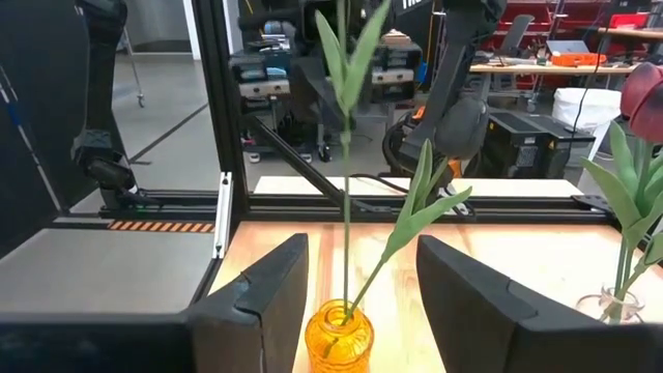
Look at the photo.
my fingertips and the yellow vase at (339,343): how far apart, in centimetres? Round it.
Roughly 25 cm.
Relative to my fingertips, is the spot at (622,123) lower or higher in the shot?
Higher.
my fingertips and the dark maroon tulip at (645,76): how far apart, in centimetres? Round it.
Roughly 31 cm.
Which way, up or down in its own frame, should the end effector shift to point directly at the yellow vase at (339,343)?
Down.
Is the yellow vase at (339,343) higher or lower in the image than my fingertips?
Lower.
